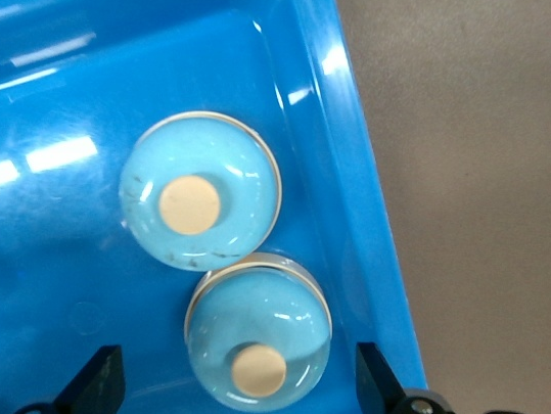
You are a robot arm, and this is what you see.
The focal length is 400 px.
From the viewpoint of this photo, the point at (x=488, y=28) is 167 mm away.
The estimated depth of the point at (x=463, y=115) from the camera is 173 mm.
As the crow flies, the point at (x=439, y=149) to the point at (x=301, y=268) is 80 mm.
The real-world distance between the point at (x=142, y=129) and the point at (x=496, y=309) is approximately 183 mm.
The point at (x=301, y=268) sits 172 mm from the camera.
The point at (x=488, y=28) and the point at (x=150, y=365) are 213 mm apart.
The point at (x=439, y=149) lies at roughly 175 mm from the camera.
